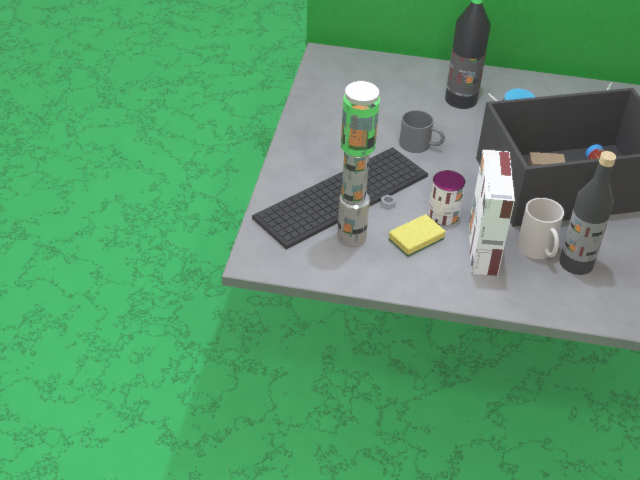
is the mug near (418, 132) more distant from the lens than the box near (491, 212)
Yes
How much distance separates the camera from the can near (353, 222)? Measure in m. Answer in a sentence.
Relative to the camera, the can near (353, 222) sits at a depth of 2.12 meters.
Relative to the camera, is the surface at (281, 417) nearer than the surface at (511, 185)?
No
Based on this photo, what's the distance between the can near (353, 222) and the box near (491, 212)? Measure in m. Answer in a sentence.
A straight line from the can near (353, 222) to the box near (491, 212) would be 0.30 meters long.
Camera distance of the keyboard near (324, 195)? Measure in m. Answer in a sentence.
The distance between the camera and the keyboard near (324, 195) comes out to 2.28 meters.
